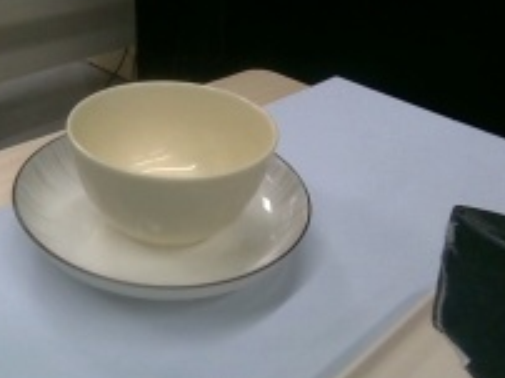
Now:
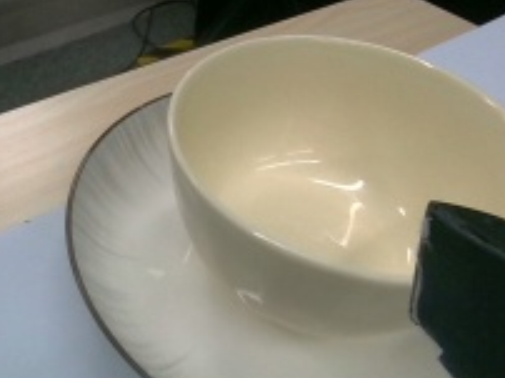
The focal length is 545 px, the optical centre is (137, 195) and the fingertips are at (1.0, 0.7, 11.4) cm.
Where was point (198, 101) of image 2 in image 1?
[88, 119]
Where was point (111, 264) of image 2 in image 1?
[43, 223]
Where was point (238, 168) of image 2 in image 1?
[122, 162]
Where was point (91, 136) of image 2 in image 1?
[27, 154]
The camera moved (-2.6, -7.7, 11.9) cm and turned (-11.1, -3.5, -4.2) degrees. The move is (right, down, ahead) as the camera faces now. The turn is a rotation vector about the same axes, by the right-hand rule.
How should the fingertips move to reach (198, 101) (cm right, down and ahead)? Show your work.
Match in image 1: (88, 119)
Lens distortion: small
With the camera's turn undone = (88, 119) rotated by (11.1, 3.5, 4.2) degrees = (130, 5)
Disparity in y = 5 - 101 = -96 px
Pixels from centre = 5 - 195 = -190 px
Depth = (focal length × move down - pixels from centre × move ahead) / disparity = (545 × (-7.7) - (-190) × 11.9) / (-96) = (-4196.5 - (-2261)) / (-96) = -1935.5 / (-96) = 20.2 cm
Right of the camera = (x - centre x) × depth / focal length = (198 - 137) × 20.2 / 545 = 2.3 cm
Down from the camera = (y - centre y) × depth / focal length = (101 - 195) × 20.2 / 545 = -3.5 cm
Offset = (right, down, depth) - fingertips = (2.3, -3.5, 20.2) - (1.0, 0.7, 11.4) = (1.3, -4.2, 8.8) cm
Between the fingers? no
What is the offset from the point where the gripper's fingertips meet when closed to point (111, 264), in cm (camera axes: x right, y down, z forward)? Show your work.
Match in image 1: (43, 223)
Lens distortion: small
With the camera's turn undone = (43, 223) rotated by (11.1, 3.5, 4.2) degrees = (78, 111)
Disparity in y = 111 - 264 = -153 px
Pixels from centre = 111 - 195 = -84 px
Depth = (focal length × move down - pixels from centre × move ahead) / disparity = (545 × (-7.7) - (-84) × 11.9) / (-153) = (-4196.5 - (-999.6)) / (-153) = -3196.9 / (-153) = 20.9 cm
Right of the camera = (x - centre x) × depth / focal length = (111 - 137) × 20.9 / 545 = -1.0 cm
Down from the camera = (y - centre y) × depth / focal length = (264 - 195) × 20.9 / 545 = 2.6 cm
Offset = (right, down, depth) - fingertips = (-1.0, 2.6, 20.9) - (1.0, 0.7, 11.4) = (-2.0, 1.9, 9.5) cm
Between the fingers? no
